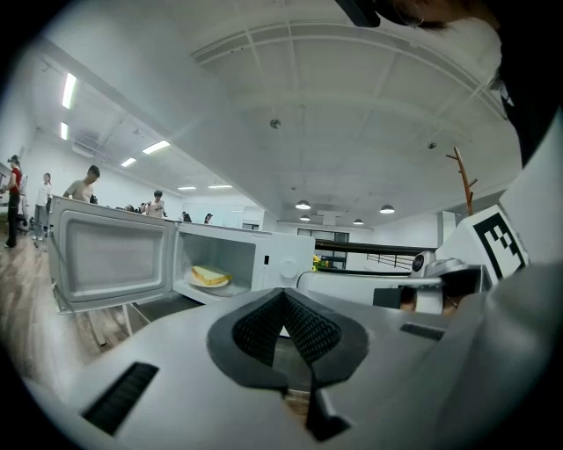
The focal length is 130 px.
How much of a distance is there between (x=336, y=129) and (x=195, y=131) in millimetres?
2730

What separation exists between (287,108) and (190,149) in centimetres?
194.9

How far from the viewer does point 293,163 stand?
3.678 meters

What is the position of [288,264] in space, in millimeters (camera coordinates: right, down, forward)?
(15, 80, 258)

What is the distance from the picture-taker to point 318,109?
2048mm

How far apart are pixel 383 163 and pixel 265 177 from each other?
11.511 feet

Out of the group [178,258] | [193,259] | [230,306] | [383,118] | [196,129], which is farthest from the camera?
[383,118]

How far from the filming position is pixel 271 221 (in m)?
6.268

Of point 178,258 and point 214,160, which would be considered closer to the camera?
point 178,258

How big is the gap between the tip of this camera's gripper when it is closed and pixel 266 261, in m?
0.215

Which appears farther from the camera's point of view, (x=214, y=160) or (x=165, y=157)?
(x=165, y=157)

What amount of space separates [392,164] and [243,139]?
12.875 feet

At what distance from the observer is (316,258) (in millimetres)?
759

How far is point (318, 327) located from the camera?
0.214ft

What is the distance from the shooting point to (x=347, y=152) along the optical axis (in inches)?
116.18

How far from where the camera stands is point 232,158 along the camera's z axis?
2.582m

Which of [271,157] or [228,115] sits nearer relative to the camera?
[228,115]

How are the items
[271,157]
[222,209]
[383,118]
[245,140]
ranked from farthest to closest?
[222,209], [271,157], [245,140], [383,118]

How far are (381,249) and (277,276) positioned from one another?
40.16 inches

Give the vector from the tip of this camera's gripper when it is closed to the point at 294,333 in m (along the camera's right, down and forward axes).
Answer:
(0.003, 0.033, -0.022)

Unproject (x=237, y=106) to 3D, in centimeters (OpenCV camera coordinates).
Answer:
(-88.3, -241.6, 211.2)

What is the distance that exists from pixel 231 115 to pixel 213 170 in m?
1.192

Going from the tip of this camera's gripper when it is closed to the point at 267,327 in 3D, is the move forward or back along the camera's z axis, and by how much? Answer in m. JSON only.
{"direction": "back", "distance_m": 0.027}

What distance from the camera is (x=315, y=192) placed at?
4966 mm

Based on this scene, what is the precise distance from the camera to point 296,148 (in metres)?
3.109

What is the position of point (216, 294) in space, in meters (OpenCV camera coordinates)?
(-0.189, 0.208, 0.348)

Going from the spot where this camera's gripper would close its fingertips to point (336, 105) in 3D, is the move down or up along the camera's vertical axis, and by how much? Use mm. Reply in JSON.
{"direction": "up", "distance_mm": 2303}
